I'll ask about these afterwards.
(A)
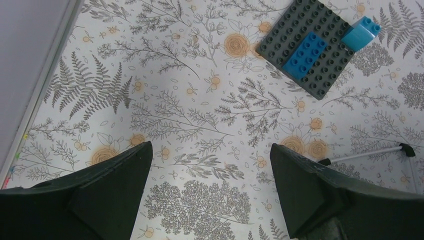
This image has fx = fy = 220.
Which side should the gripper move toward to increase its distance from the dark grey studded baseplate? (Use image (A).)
left

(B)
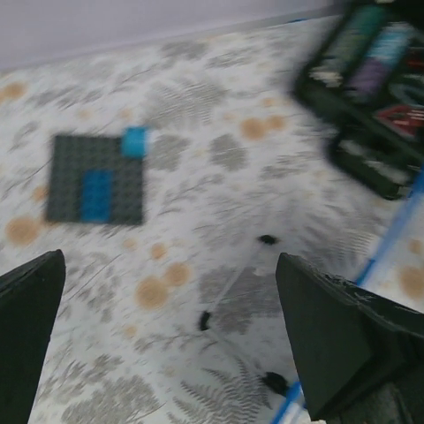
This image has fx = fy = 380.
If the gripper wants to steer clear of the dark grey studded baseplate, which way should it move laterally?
right

